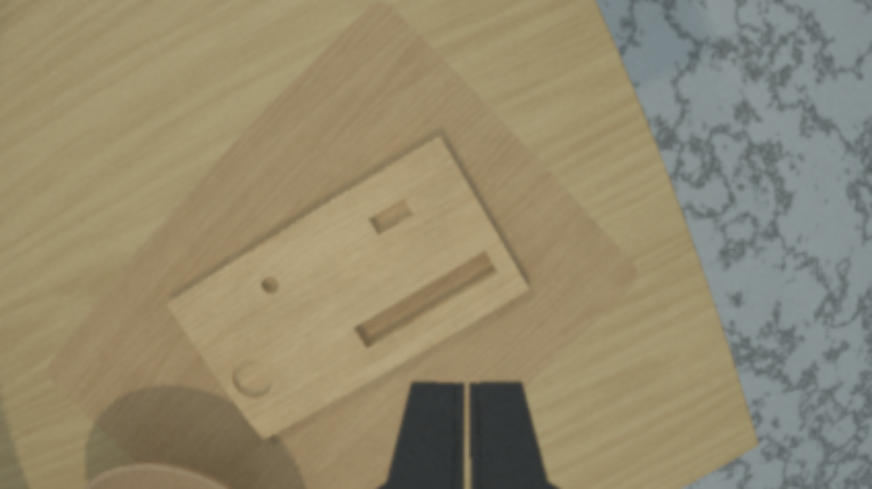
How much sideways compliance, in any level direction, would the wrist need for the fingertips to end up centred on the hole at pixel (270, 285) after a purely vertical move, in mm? 114 mm
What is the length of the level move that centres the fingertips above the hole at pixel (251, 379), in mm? 168 mm
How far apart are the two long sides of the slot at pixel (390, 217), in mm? 12 mm
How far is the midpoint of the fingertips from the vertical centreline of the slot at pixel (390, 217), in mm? 22 mm
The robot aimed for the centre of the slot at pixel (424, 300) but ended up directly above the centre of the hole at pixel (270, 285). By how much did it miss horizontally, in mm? 103 mm
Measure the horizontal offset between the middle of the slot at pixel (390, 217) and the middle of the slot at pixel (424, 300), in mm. 60 mm
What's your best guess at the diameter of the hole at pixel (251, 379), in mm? 29 mm
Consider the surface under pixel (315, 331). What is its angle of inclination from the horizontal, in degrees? 0 deg
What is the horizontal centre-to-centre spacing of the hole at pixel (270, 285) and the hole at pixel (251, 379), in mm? 70 mm
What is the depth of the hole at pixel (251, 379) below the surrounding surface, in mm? 5 mm
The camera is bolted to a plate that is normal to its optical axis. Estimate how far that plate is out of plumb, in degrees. 78 deg
